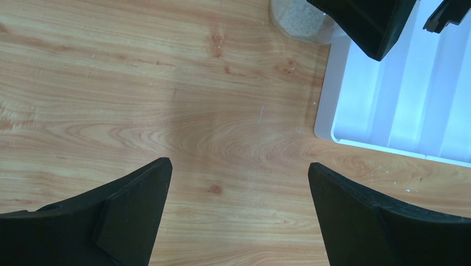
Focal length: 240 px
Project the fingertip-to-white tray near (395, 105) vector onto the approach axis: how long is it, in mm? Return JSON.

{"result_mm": 158}

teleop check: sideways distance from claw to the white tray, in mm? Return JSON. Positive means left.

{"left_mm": -206}

